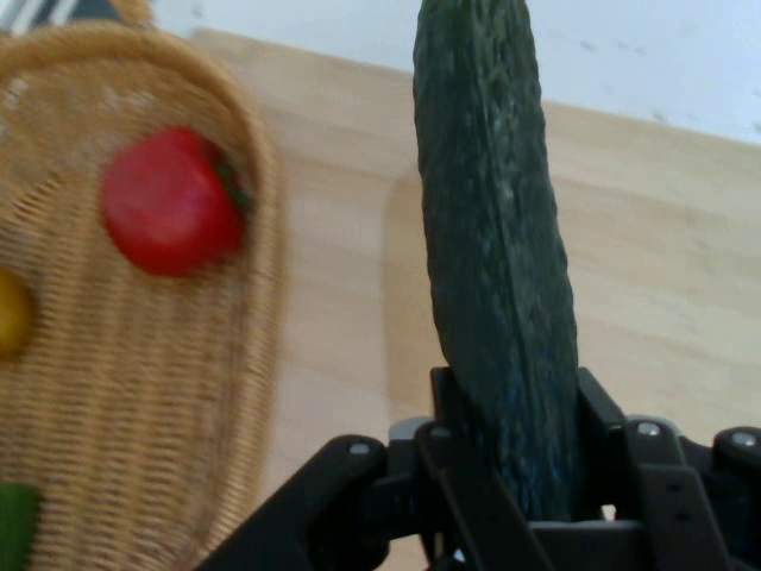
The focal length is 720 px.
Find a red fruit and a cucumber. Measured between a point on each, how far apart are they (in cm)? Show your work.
Red fruit: pixel (173, 219), depth ≈ 34.3 cm
Cucumber: pixel (497, 262), depth ≈ 15.4 cm
Offset in the image plane ≈ 12.7 cm
Depth offset = 34.3 − 15.4 = 18.9 cm
Total distance = √(offset in the image plane² + depth offset²) = √(12.7² + 18.9²) = 22.8 cm
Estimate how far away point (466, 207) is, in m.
0.159
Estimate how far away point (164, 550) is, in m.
0.349
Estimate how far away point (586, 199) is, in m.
0.388
